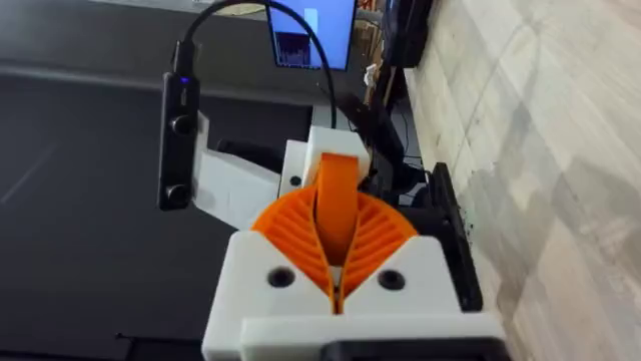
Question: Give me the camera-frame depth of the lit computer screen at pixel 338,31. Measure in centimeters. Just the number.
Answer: 153.2

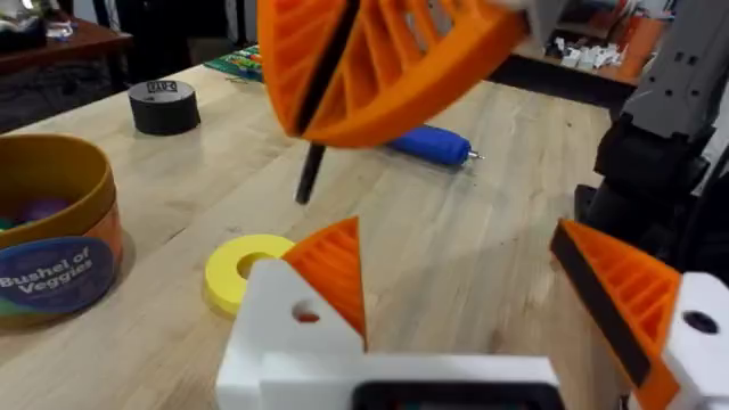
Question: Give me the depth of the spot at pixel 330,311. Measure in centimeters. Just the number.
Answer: 10.4

